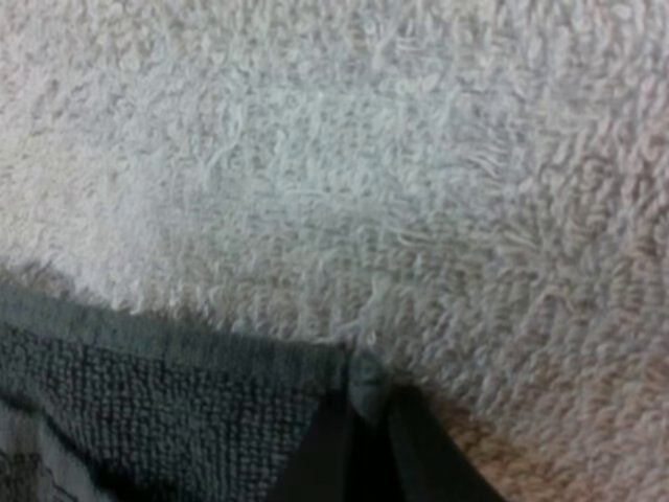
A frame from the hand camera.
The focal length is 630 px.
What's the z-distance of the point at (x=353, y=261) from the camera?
10.8 cm
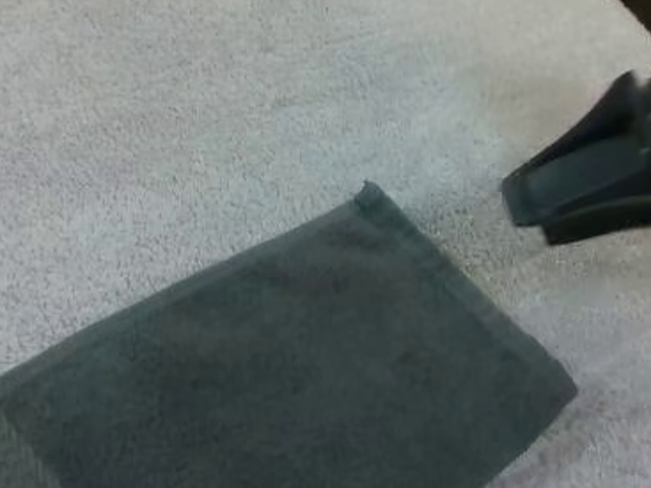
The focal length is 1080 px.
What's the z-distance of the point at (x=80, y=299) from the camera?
39.0 cm
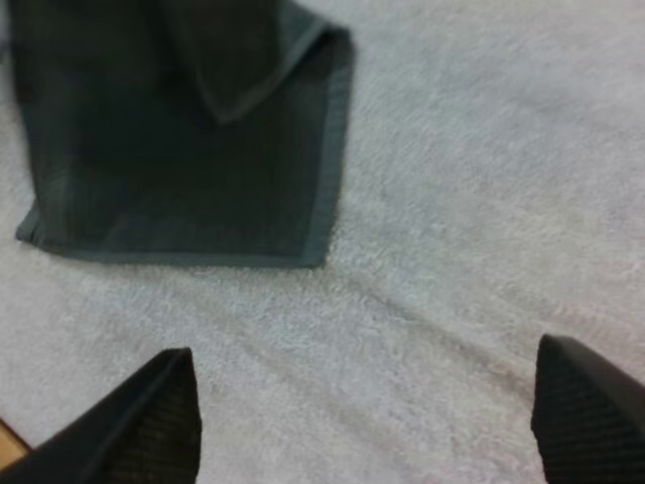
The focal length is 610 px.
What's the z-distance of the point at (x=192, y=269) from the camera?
43.3 cm
